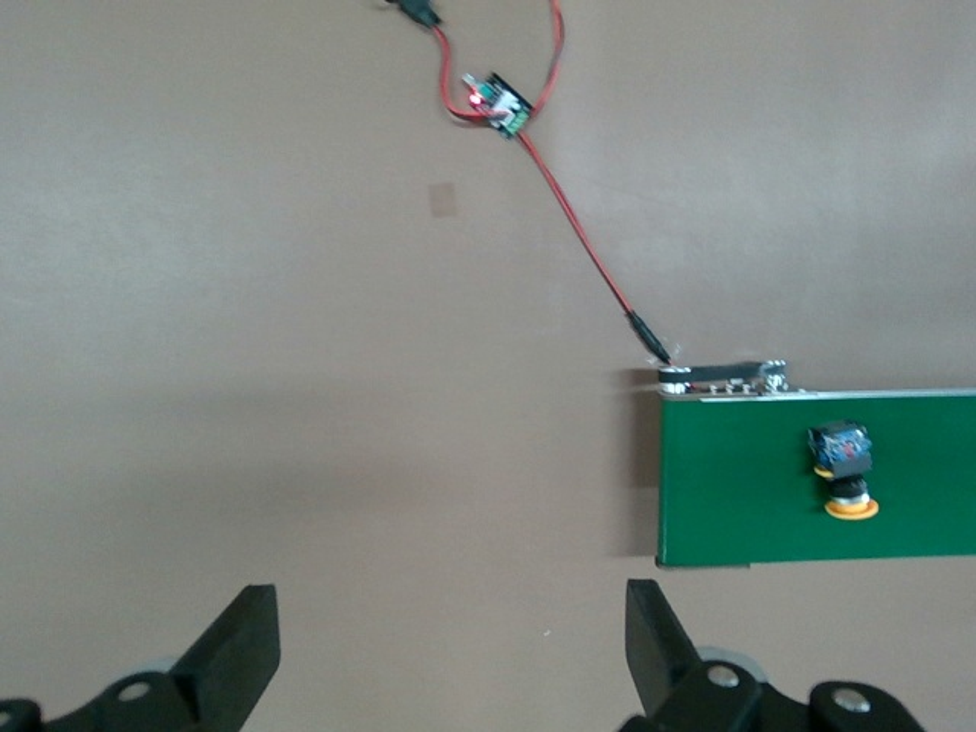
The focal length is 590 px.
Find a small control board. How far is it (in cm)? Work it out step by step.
Pixel: (507, 110)
Edges: (470, 74), (522, 126)
Span in pixels = sqrt((522 - 470)^2 + (126 - 74)^2) = 74 px
Real span: about 6.5 cm
Depth = focal length * real span / span in pixels = 590 * 6.5 / 74 = 51.8 cm
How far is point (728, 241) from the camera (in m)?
0.549
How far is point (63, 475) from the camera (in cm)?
56.3
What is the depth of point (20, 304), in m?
0.540
